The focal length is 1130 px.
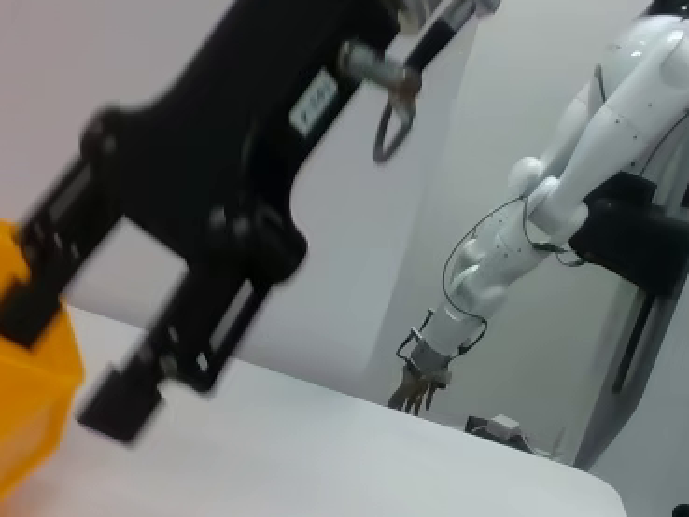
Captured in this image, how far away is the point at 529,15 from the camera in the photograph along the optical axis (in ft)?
8.899

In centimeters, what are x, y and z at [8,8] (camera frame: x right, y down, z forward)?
(-23.7, -17.7, 82.0)

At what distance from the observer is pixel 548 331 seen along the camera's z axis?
9.210 ft

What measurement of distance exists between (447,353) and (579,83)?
101.7 cm

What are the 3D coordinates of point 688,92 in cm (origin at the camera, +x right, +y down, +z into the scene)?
(55.3, -26.8, 183.2)

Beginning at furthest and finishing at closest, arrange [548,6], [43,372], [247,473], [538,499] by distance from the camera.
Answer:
[548,6] > [538,499] > [247,473] > [43,372]

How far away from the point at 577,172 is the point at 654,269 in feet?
0.811

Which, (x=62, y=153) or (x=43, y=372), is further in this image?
(x=62, y=153)

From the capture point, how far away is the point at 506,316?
2811mm

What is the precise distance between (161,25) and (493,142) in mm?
2033

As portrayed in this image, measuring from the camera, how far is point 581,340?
9.196 ft

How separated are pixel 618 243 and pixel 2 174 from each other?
1.352 meters

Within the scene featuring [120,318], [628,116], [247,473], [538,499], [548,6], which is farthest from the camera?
[548,6]

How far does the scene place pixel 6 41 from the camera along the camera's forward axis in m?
0.826

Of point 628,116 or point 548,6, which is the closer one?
point 628,116

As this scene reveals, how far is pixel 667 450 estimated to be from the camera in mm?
2092

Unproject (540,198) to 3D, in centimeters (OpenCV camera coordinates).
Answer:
(33.2, -10.1, 192.1)

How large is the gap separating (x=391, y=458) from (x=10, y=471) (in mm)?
301

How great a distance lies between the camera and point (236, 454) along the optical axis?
26.22 inches

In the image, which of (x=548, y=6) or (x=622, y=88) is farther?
(x=548, y=6)

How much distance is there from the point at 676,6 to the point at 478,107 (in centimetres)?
83.3

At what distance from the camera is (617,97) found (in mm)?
1872

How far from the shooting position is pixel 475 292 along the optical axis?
1.981 meters
